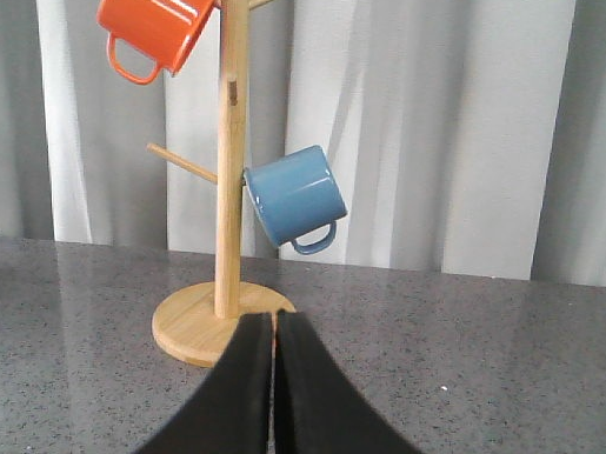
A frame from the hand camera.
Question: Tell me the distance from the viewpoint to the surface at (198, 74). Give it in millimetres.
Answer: 626 millimeters

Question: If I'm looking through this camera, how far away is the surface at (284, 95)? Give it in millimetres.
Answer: 630 millimeters

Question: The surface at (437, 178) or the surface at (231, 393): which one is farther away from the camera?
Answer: the surface at (437, 178)

